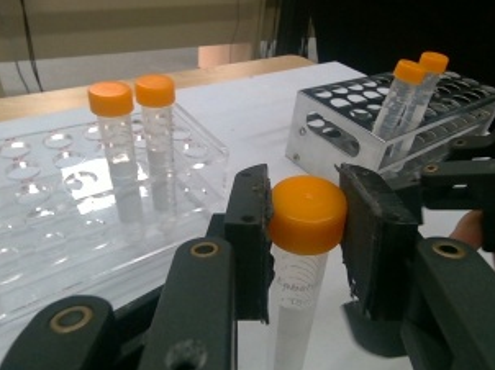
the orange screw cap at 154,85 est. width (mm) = 20
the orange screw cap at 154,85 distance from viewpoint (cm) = 18.8
